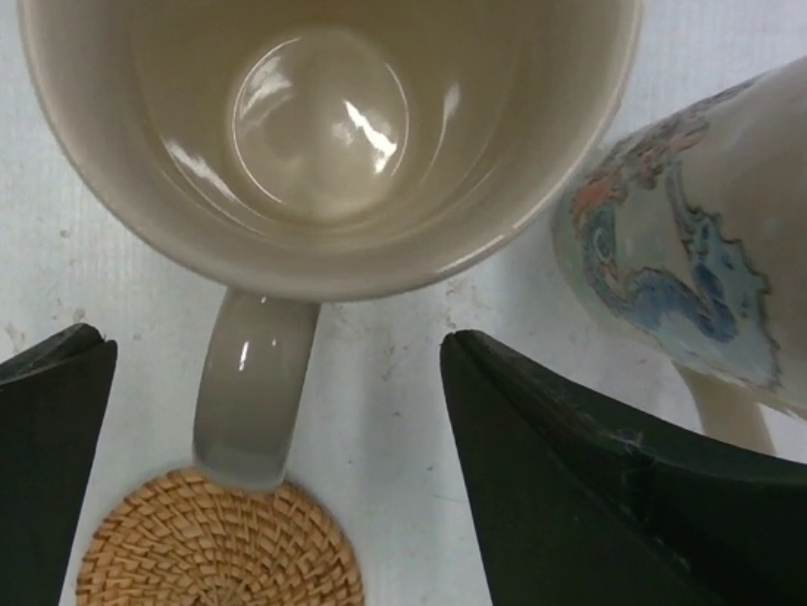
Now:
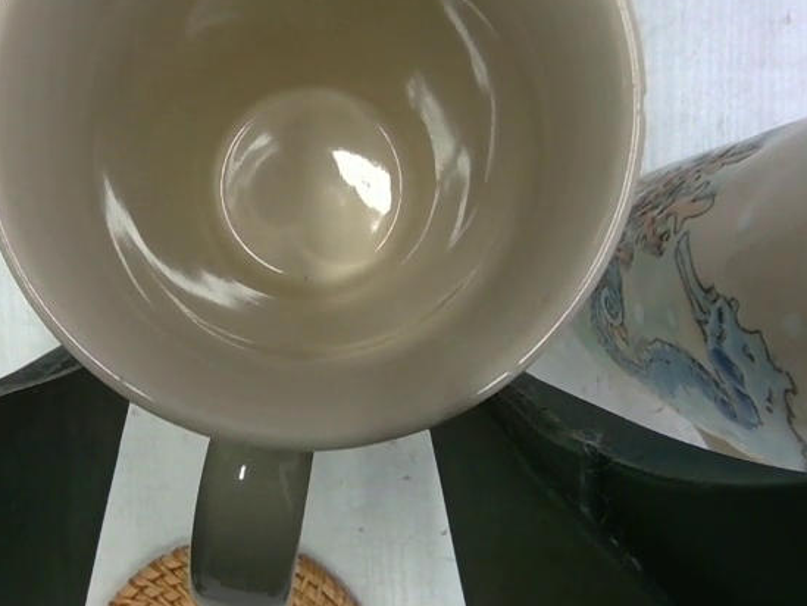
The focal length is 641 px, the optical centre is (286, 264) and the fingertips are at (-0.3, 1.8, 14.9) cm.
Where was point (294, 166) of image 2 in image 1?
[304, 103]
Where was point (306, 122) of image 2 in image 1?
[319, 61]
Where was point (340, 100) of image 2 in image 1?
[352, 40]
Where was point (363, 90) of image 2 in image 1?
[375, 31]
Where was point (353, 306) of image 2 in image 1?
[355, 231]
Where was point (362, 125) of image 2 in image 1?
[372, 66]
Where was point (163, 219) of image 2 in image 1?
[184, 134]
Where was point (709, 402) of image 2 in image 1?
[689, 322]
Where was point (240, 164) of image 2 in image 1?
[253, 97]
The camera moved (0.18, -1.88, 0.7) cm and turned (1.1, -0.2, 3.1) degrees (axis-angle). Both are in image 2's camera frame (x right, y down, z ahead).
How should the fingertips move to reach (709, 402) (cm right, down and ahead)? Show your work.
Same point in image 1: (689, 322)
Lens distortion: small
Corrected for the turn = (689, 322) rotated by (-1.1, 0.2, -3.1) degrees = (696, 313)
Shift in y = 313 - 402 = -89 px
Pixels from centre = 313 - 264 = 49 px
Depth = (focal length * move down - pixels from centre * move ahead) / shift = (641 * (-1.88) - 49 * 0.7) / (-89) = (-1205.08 - 34.3) / (-89) = -1239.38 / (-89) = 13.9 cm
Right of the camera = (x - centre x) * depth / focal length = (709 - 286) * 13.9 / 641 = 9.2 cm
Down from the camera = (y - centre y) * depth / focal length = (402 - 264) * 13.9 / 641 = 3.0 cm
From the fingertips = (right, down, depth) - fingertips = (9.2, 3.0, 13.9) - (-0.3, 1.8, 14.9) = (9.5, 1.2, -1.0) cm
Between the fingers? no
